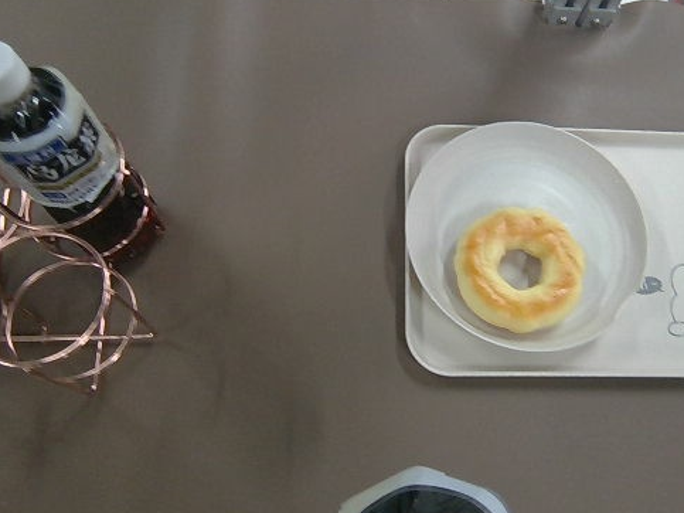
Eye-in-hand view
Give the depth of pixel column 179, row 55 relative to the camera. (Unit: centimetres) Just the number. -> 60.7
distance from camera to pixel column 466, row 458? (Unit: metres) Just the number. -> 0.491
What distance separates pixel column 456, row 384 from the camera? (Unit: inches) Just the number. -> 20.0
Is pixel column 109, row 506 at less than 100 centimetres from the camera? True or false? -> True.
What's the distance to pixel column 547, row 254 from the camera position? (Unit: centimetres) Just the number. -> 51.5
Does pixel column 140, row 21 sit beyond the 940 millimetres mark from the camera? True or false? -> False.
